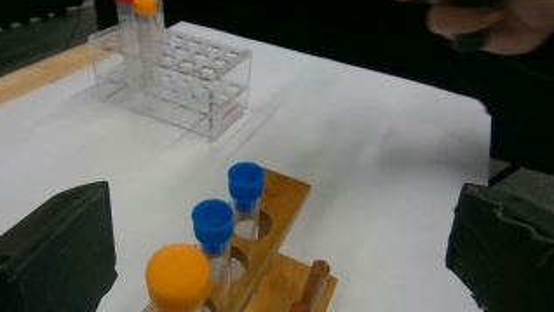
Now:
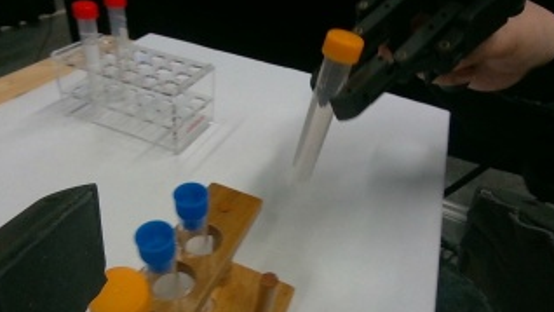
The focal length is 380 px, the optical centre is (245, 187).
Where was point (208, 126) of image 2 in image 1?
[242, 114]
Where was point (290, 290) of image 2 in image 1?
[333, 281]
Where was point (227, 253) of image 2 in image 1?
[278, 239]
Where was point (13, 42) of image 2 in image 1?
[41, 34]
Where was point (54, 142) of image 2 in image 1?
[89, 126]
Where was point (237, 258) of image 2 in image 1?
[276, 247]
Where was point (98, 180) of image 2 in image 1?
[133, 165]
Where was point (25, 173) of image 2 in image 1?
[61, 156]
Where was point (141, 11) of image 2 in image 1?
[169, 2]
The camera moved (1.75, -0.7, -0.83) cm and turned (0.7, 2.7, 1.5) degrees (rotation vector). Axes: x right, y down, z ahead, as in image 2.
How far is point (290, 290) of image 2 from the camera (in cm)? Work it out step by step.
Match in image 1: (333, 281)
Lens distortion: small
With the camera's turn undone = (333, 281) rotated by (-0.7, -2.7, -1.5) degrees = (317, 283)
Disparity in x = 317 - 290 = 27 px
Pixels from centre = 317 - 245 = 72 px
Depth = (focal length * move right - pixels from centre * move ahead) / disparity = (380 * 1.75 - 72 * (-0.83)) / 27 = (665 - (-59.76)) / 27 = 724.76 / 27 = 26.8 cm
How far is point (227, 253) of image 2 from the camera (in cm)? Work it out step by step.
Match in image 1: (278, 239)
Lens distortion: small
With the camera's turn undone = (278, 239) rotated by (-0.7, -2.7, -1.5) degrees = (261, 243)
Disparity in x = 261 - 227 = 34 px
Pixels from centre = 261 - 245 = 16 px
Depth = (focal length * move right - pixels from centre * move ahead) / disparity = (380 * 1.75 - 16 * (-0.83)) / 34 = (665 - (-13.28)) / 34 = 678.28 / 34 = 19.9 cm
